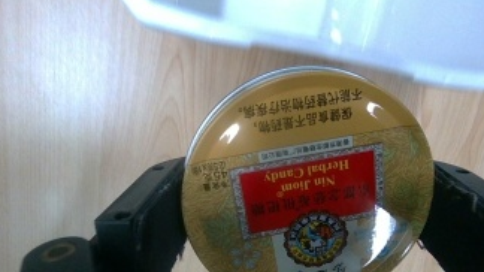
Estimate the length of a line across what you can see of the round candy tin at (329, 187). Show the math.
True span ≈ 6.5 cm
Opposite edges: (182, 187), (432, 187)
Apparent span = 432 − 182 = 250 px
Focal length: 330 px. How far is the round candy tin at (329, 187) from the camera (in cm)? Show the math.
Distance = focal length × true span ÷ apparent span = 330 × 6.5 ÷ 250 = 8.6 cm
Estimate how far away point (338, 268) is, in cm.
8.8
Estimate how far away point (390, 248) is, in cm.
8.8
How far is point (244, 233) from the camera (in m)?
0.083
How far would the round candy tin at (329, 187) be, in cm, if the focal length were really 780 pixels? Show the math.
Distance = focal length × true span ÷ apparent span = 780 × 6.5 ÷ 250 = 20.3 cm
